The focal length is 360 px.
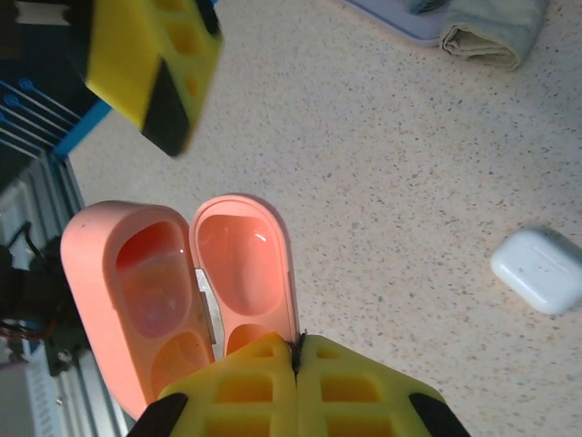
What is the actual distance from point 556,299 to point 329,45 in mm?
357

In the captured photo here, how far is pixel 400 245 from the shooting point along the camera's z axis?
0.316 m

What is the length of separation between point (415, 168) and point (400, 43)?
0.511 ft

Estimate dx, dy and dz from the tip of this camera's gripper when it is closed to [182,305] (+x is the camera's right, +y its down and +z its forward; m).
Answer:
(-0.030, -0.013, 0.001)

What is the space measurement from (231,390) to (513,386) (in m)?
0.259

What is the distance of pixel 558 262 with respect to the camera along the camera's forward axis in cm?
24.4

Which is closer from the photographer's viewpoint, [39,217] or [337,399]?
[337,399]

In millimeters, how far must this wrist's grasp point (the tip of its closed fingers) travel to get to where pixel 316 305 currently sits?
243

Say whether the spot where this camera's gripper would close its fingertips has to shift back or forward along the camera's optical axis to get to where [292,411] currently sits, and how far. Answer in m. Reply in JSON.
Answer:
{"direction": "back", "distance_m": 0.035}

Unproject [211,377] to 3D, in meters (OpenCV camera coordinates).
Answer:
(-0.016, 0.030, 0.068)

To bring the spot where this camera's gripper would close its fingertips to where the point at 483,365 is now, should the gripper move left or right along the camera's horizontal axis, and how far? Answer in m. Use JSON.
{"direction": "right", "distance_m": 0.140}

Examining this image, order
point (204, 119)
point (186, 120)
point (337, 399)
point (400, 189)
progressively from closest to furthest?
1. point (337, 399)
2. point (186, 120)
3. point (400, 189)
4. point (204, 119)

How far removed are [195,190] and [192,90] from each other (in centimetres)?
36.1

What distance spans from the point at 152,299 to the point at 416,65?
37.4 cm

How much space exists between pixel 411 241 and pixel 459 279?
0.050 metres

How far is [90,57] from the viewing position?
0.381 feet

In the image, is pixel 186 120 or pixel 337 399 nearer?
pixel 337 399

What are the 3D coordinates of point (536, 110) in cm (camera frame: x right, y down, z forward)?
(21.0, -9.6, 30.4)

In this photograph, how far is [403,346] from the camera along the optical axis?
0.945 ft

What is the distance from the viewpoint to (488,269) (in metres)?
0.280

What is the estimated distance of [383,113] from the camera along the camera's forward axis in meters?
0.368

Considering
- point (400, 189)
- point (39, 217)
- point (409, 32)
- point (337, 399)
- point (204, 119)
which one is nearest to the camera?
point (337, 399)

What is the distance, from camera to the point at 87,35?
11.4cm

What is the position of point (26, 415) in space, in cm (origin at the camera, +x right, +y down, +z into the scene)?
(-33.7, 24.5, 44.8)

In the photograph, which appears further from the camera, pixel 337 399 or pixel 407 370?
pixel 407 370

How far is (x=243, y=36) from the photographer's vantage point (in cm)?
50.9

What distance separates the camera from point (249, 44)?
49.7 cm
